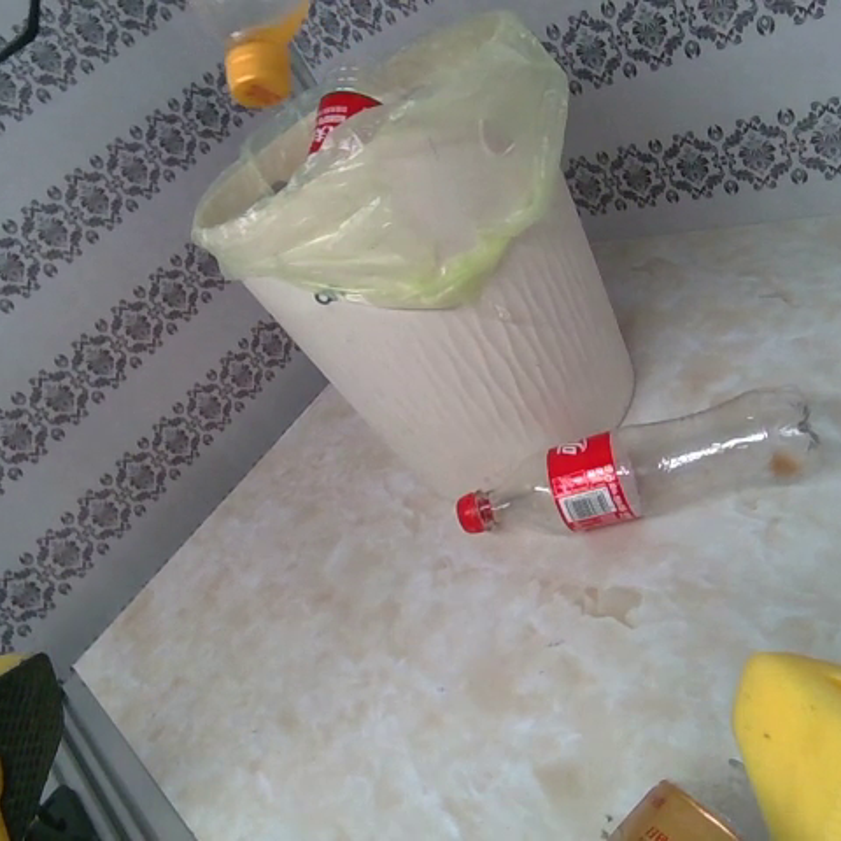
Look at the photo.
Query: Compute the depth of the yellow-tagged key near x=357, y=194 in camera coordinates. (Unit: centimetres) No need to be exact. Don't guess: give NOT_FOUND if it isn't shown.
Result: NOT_FOUND
Query: need width of the red label near x=591, y=482
(Unit: centimetres) No need to be exact. Don't guess: give NOT_FOUND if it isn't shown.
Result: approximately 4 cm
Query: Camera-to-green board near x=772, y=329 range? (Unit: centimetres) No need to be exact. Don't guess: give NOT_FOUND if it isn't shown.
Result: NOT_FOUND
